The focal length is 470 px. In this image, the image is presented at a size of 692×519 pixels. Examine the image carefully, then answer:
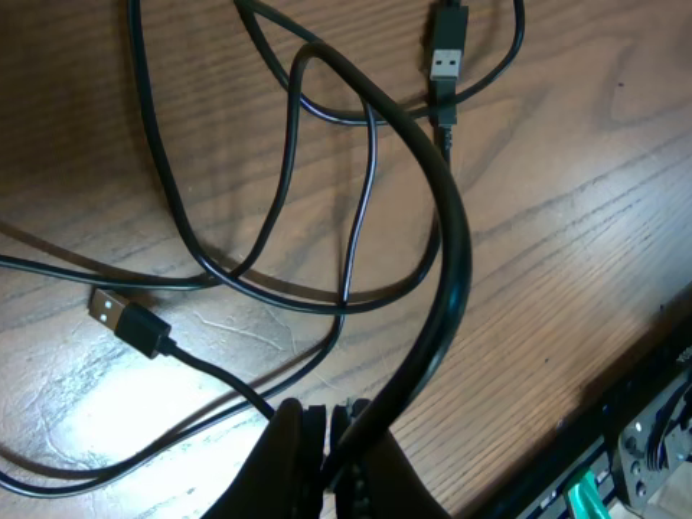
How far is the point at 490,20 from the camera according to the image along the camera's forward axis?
234 mm

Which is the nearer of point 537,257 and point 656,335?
point 537,257

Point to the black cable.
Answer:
(450, 247)

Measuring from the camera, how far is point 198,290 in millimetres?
180

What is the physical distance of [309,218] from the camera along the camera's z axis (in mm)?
200

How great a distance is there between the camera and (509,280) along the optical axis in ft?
0.868

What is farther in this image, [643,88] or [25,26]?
[643,88]

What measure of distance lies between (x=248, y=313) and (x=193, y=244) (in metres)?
0.038

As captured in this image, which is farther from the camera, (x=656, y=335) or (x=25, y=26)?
(x=656, y=335)

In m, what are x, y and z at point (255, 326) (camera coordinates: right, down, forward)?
(-0.038, 0.028, 0.194)

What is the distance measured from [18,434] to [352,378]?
0.134 m

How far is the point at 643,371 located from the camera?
33.0 cm

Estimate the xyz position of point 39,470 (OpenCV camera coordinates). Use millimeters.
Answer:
(-109, 75, 161)

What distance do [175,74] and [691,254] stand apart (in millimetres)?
378

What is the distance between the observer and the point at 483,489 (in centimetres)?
27.8

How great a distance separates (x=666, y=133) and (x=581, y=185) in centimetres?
9.2

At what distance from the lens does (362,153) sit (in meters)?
0.208

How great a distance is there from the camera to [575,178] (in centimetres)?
28.1
